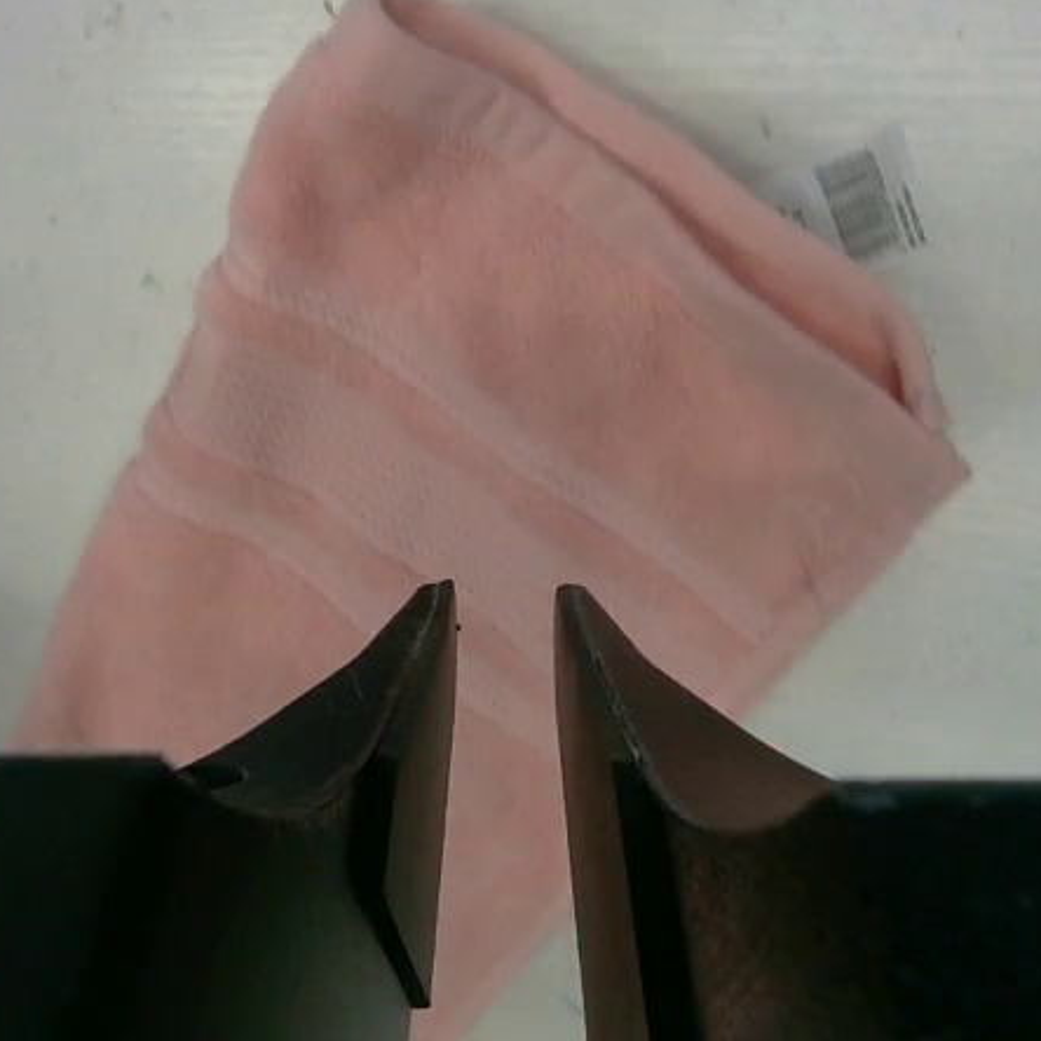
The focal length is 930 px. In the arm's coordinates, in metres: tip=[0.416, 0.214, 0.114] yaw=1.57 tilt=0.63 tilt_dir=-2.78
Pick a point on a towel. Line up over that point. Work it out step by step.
Towel: at (516, 388)
Spot straight below the gripper: (602, 454)
Error right in the picture ~ -0.023 m
Error up in the picture ~ 0.017 m
Picture right, in the arm's axes = (cos(yaw), sin(yaw)) = (cos(1.57), sin(1.57)) = (0.001, 1.000)
Picture up, in the arm's axes = (-sin(yaw), cos(yaw)) = (-1.000, 0.001)
Move = error right * picture right + error up * picture up = -0.023 * (0.001, 1.000) + 0.017 * (-1.000, 0.001) = (-0.017, -0.023) m
Goal = tip + move = (0.416, 0.214) + (-0.017, -0.023) = (0.399, 0.191) m
Length of the move = sqrt((-0.017)**2 + (-0.023)**2) = 0.029 m
Lined up to begin with (within 0.02 m)? 0.029 >= 0.02, so no
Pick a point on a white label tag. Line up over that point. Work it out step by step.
White label tag: at (866, 198)
Spot straight below the gripper: (602, 454)
Error right in the picture ~ 0.059 m
Error up in the picture ~ 0.064 m
Picture right, in the arm's axes = (cos(yaw), sin(yaw)) = (cos(1.57), sin(1.57)) = (0.001, 1.000)
Picture up, in the arm's axes = (-sin(yaw), cos(yaw)) = (-1.000, 0.001)
Move = error right * picture right + error up * picture up = 0.059 * (0.001, 1.000) + 0.064 * (-1.000, 0.001) = (-0.064, 0.059) m
Goal = tip + move = (0.416, 0.214) + (-0.064, 0.059) = (0.352, 0.273) m
Length of the move = sqrt((-0.064)**2 + 0.059**2) = 0.087 m
Lined up to begin with (within 0.02 m)? 0.087 >= 0.02, so no
